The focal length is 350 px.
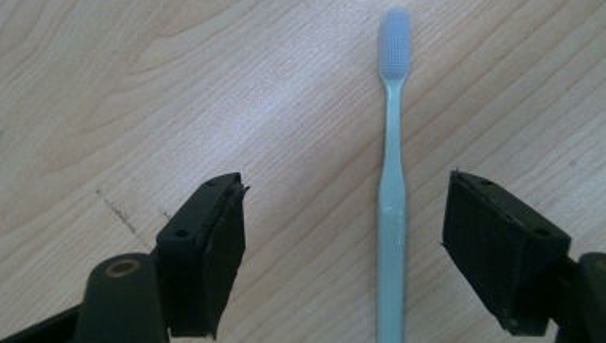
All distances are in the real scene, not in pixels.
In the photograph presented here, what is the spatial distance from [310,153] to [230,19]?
70mm

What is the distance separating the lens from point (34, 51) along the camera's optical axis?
172mm

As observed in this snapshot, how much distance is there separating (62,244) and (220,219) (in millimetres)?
159

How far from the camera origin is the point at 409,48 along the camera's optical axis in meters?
0.148

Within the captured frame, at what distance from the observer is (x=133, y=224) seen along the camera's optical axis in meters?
0.183

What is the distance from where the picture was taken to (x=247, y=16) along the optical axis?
156 mm

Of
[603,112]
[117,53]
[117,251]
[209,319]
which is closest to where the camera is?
[209,319]

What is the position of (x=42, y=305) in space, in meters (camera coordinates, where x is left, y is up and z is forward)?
(0.151, -0.078, 0.201)

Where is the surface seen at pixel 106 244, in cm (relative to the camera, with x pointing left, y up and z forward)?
(10.6, -4.0, 18.8)

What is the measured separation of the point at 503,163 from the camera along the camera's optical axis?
15.4 centimetres

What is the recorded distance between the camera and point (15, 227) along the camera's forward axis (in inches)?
7.57

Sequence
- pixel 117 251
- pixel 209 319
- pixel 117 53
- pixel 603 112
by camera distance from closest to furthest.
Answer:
pixel 209 319 → pixel 603 112 → pixel 117 53 → pixel 117 251

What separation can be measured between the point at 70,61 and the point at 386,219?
0.170 metres

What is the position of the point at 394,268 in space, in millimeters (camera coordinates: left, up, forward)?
(-44, -47, 166)

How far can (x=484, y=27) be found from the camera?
0.145 m

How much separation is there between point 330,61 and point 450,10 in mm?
54

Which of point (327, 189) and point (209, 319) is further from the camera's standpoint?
point (327, 189)

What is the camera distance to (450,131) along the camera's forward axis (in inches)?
6.08

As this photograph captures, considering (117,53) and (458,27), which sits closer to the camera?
(458,27)

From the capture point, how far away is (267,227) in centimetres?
17.4

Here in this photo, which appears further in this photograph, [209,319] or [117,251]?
[117,251]

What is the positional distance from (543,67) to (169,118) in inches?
6.67
